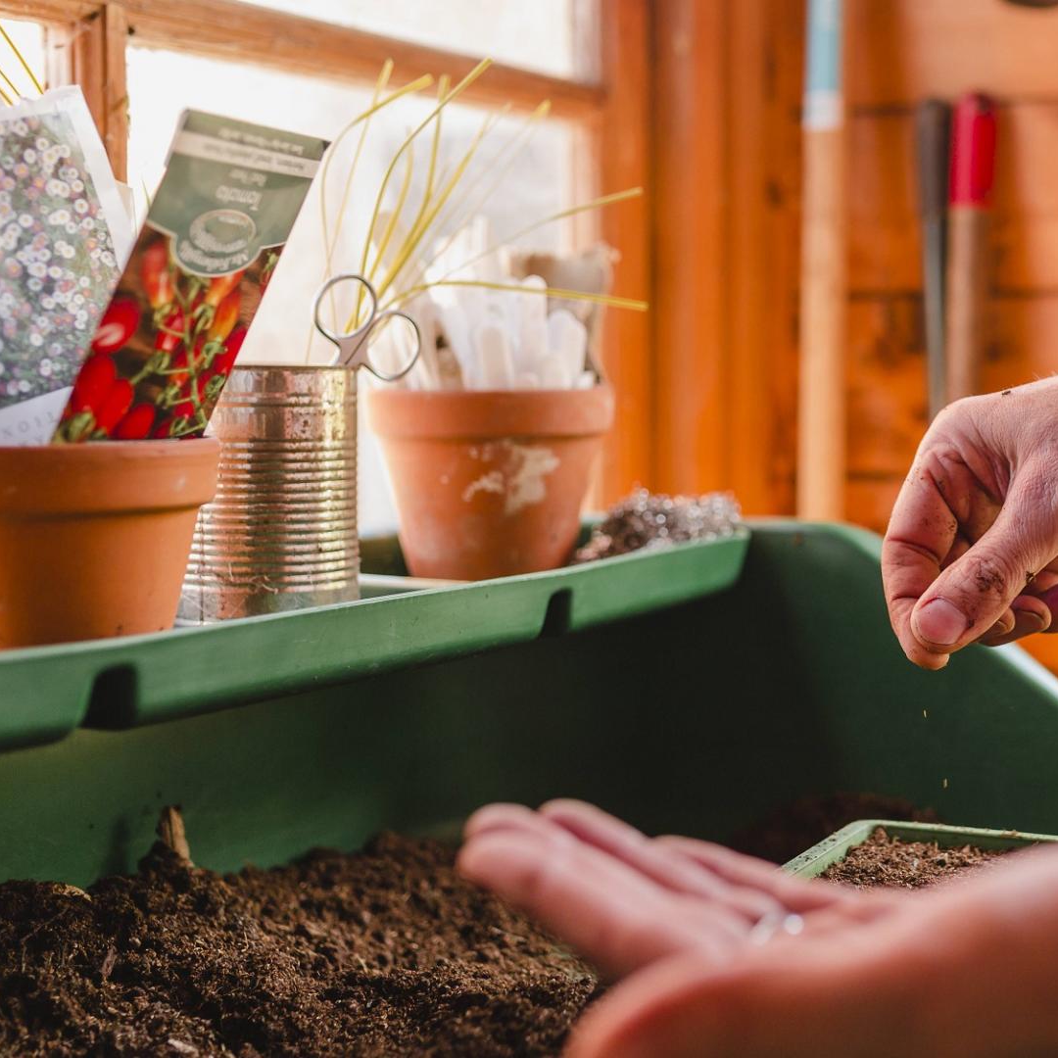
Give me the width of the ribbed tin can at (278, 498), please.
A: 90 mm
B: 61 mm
B

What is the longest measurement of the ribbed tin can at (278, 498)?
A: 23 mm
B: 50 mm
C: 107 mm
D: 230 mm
C

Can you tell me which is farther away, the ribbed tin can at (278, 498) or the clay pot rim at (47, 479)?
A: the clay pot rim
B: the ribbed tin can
B

